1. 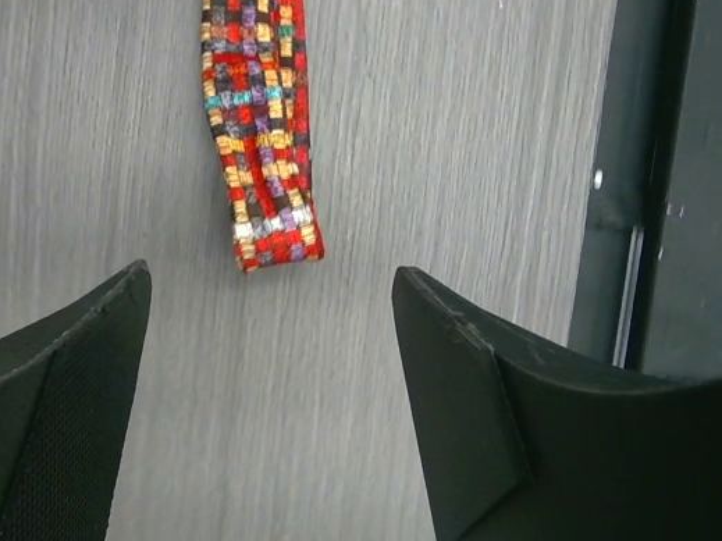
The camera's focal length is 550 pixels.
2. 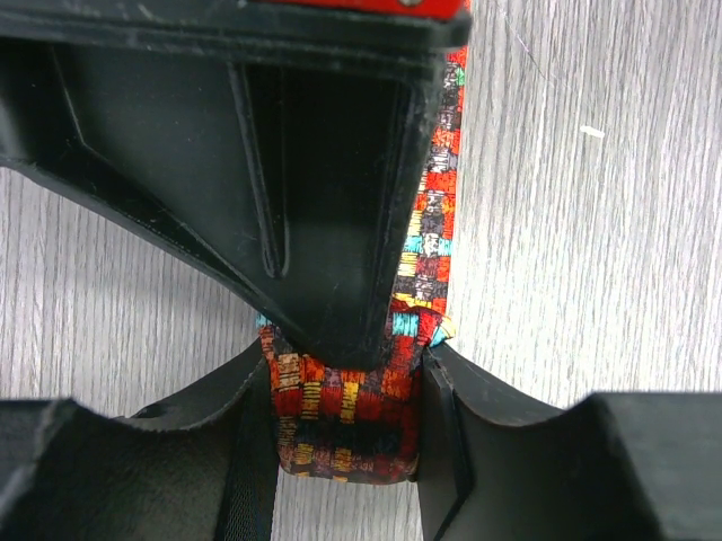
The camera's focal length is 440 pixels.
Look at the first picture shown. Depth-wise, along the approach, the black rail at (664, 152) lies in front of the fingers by 4.3 inches.
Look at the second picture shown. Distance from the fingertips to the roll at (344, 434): 1.9 inches.
